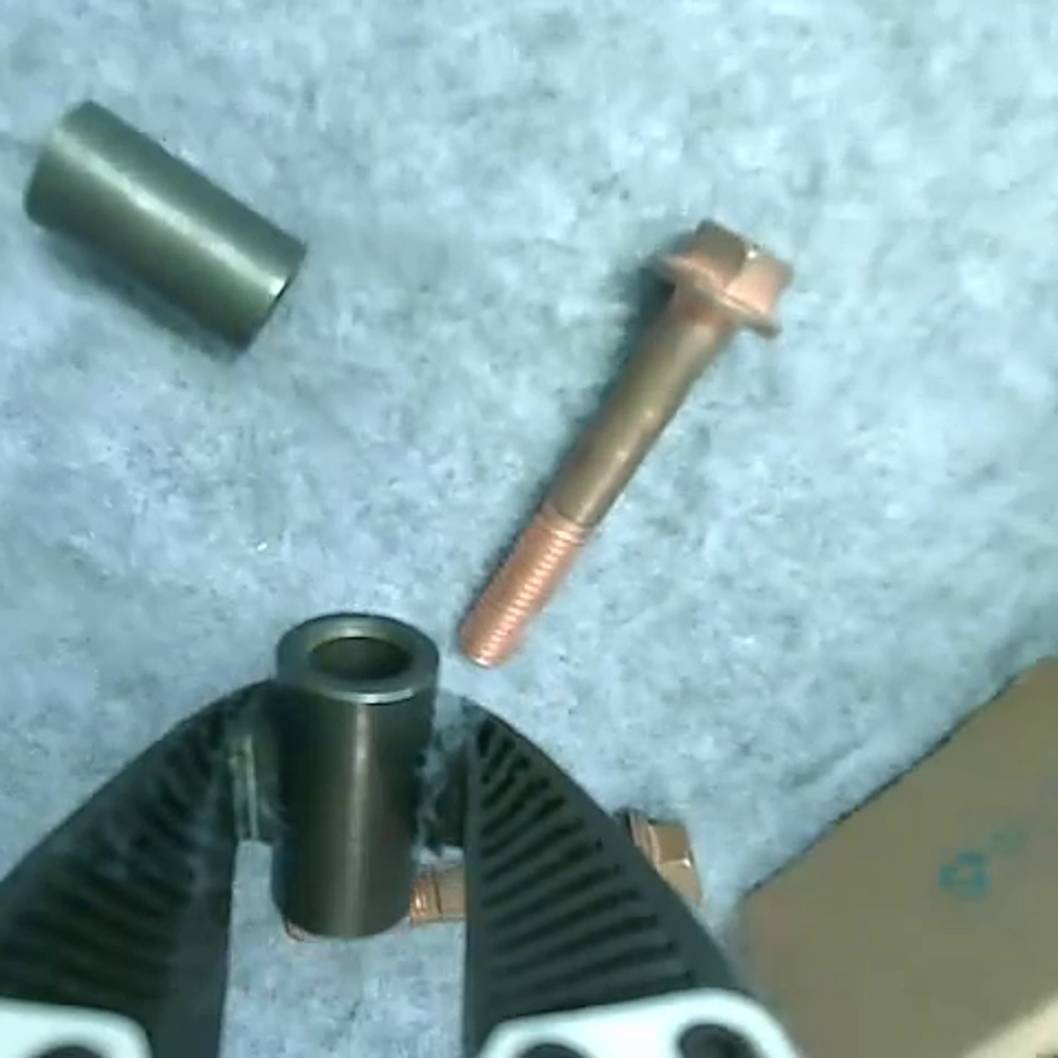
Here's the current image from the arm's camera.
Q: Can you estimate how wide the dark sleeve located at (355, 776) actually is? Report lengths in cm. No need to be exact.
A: 2
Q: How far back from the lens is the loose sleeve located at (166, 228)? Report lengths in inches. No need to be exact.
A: 5
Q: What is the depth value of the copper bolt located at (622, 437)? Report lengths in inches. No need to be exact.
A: 6
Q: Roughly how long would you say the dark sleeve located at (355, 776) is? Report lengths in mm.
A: 38
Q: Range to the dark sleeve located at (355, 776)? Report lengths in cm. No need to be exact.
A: 11
